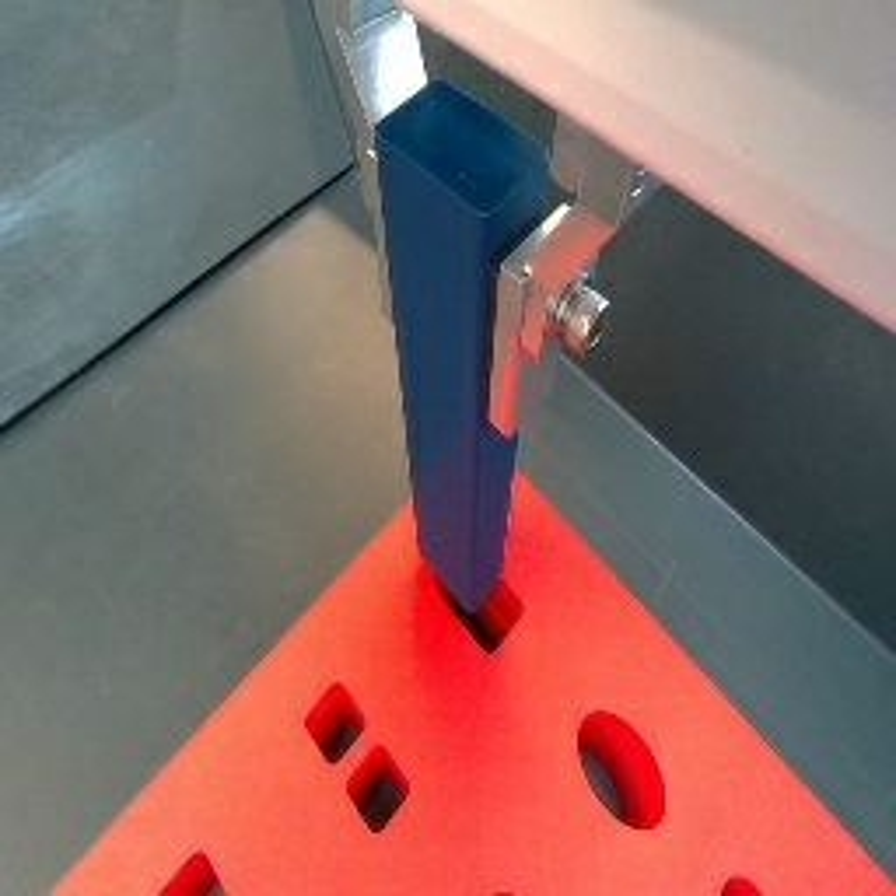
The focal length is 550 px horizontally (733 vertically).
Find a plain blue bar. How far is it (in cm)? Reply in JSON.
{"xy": [463, 183], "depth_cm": 10.8}
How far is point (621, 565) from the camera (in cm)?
30.1
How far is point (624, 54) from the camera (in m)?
0.07
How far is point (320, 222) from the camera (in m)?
0.40
